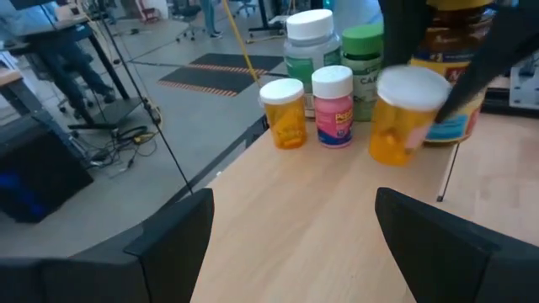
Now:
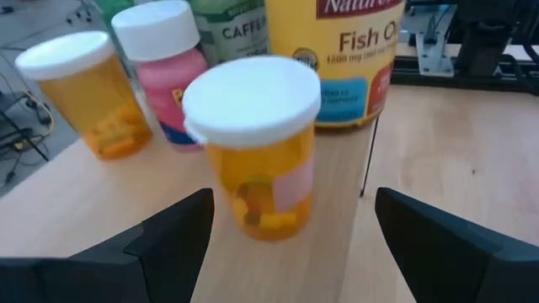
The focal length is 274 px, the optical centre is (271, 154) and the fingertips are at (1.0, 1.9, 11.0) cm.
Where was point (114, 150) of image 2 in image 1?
[288, 143]
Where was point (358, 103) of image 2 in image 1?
[459, 128]
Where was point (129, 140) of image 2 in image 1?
[298, 139]
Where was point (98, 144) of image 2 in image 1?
[280, 139]
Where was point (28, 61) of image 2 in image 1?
[264, 94]
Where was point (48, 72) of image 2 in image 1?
[275, 102]
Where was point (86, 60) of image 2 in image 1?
[294, 96]
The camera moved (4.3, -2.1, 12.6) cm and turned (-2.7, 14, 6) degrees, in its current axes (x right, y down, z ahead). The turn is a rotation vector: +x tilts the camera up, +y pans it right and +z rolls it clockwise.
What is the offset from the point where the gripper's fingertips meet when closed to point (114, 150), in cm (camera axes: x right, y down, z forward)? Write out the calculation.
Match in image 1: (288, 143)
Lens distortion: small
With the camera's turn undone = (288, 143) rotated by (2.7, -14, -6) degrees = (219, 132)
Parallax in x = 219 - 114 = 105 px
Pixels from centre = 219 - 271 = -52 px
Depth = (focal length * move right - pixels from centre * move ahead) / parallax = (274 * 4.3 - (-52) * 12.6) / 105 = (1178.2 - (-655.2)) / 105 = 1833.4 / 105 = 17.5 cm
Right of the camera ≈ -10.2 cm
Down from the camera ≈ -0.3 cm
From the fingertips = (right, down, depth) - fingertips = (-10.2, -0.3, 17.5) - (1.0, 1.9, 11.0) = (-11.2, -2.2, 6.5) cm
If I closed now, would that point be between the fingertips? no
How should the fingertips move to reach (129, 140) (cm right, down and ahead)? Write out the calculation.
Match in image 1: (298, 139)
Lens distortion: small
With the camera's turn undone = (298, 139) rotated by (2.7, -14, -6) degrees = (228, 127)
Parallax in x = 228 - 129 = 99 px
Pixels from centre = 228 - 271 = -43 px
Depth = (focal length * move right - pixels from centre * move ahead) / parallax = (274 * 4.3 - (-43) * 12.6) / 99 = (1178.2 - (-541.8)) / 99 = 1720 / 99 = 17.4 cm
Right of the camera = (x - centre x) * depth / focal length = (129 - 271) * 17.4 / 274 = -9.0 cm
Down from the camera = (y - centre y) * depth / focal length = (140 - 154) * 17.4 / 274 = -0.9 cm
From the fingertips = (right, down, depth) - fingertips = (-9.0, -0.9, 17.4) - (1.0, 1.9, 11.0) = (-10.0, -2.8, 6.4) cm
If I closed now, would that point be between the fingertips? no
